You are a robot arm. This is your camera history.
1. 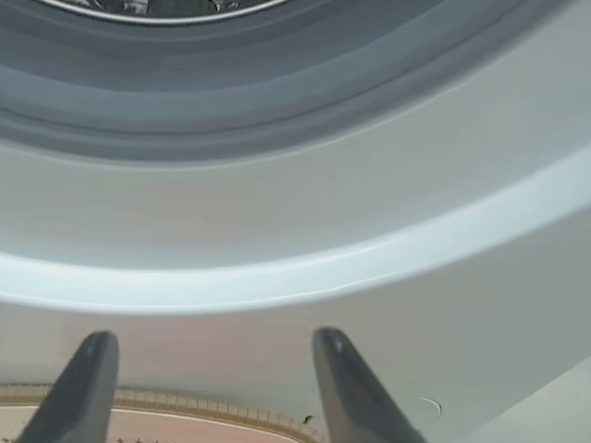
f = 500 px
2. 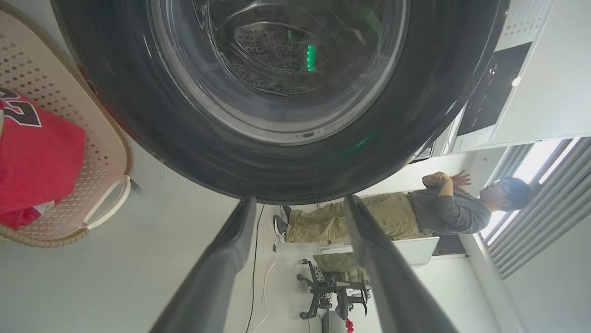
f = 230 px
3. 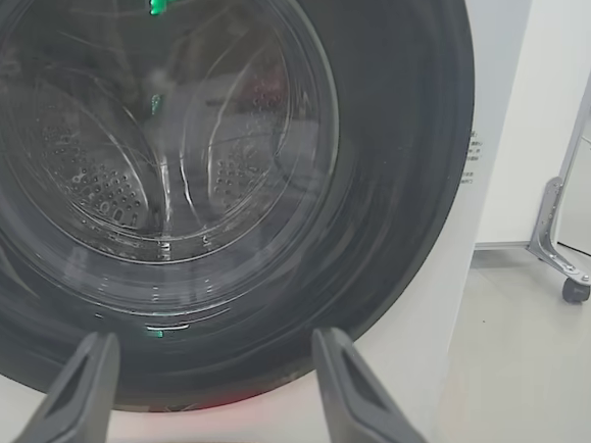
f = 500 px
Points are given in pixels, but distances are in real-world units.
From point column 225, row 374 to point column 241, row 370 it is 1.4 cm.
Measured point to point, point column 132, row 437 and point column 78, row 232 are 22.6 cm apart.
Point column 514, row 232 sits 129.9 cm from the camera.
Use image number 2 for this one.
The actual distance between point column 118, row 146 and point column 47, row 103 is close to 11.4 cm.
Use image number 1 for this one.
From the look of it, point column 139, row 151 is 20.0 cm from the camera.
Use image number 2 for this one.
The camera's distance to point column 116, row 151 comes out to 38.8 cm.
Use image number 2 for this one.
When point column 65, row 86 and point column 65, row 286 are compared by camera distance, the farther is point column 65, row 286.
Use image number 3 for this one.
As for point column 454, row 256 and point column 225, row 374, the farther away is point column 454, row 256.
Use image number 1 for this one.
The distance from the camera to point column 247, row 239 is 23.6 cm.
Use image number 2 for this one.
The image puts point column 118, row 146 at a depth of 38.4 cm.
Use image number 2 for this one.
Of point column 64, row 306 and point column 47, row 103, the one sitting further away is point column 64, row 306.
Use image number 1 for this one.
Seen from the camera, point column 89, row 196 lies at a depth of 20.8 cm.
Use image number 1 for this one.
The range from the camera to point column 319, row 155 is 21.4 cm.
